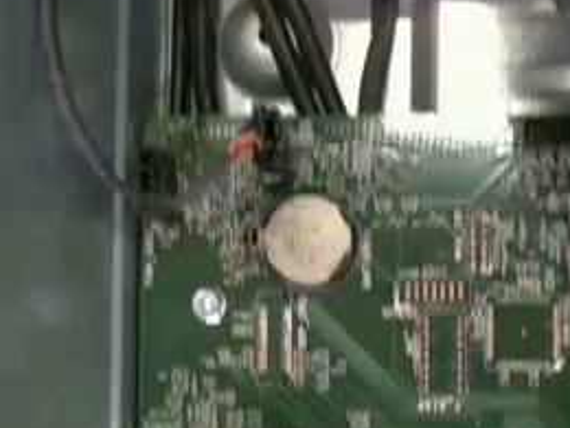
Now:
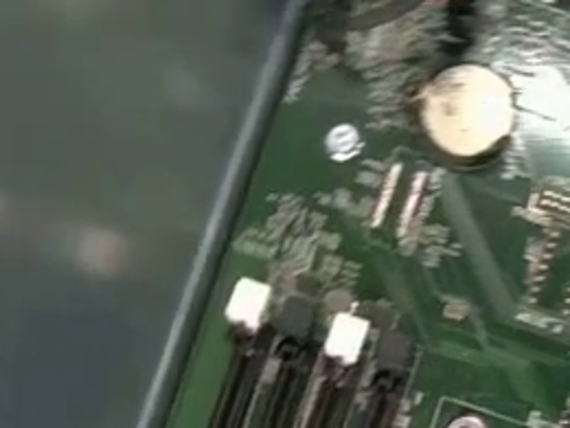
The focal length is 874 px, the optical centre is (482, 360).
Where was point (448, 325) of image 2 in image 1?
out of view
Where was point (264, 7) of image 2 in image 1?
[89, 219]
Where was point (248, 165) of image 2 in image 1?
[131, 355]
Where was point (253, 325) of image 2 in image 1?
out of view
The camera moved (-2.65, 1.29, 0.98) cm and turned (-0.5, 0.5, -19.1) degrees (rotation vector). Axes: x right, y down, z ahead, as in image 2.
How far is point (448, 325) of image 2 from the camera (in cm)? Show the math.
In image 1: out of view, so can't triangulate
Depth by eye ≈ 18.9 cm
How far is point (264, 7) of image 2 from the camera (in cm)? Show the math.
In image 1: (89, 219)
Lens distortion: small
Without the rotation = (89, 219) rotated by (0.5, -0.5, 19.1) degrees = (149, 88)
Parallax in x = 149 - 264 = -115 px
Pixels from centre = 149 - 482 = -333 px
Depth = (focal length × move right - pixels from centre × move ahead) / parallax = (874 × (-2.65) - (-333) × 0.98) / (-115) = (-2316.1 - (-326.34)) / (-115) = -1989.76 / (-115) = 17.3 cm
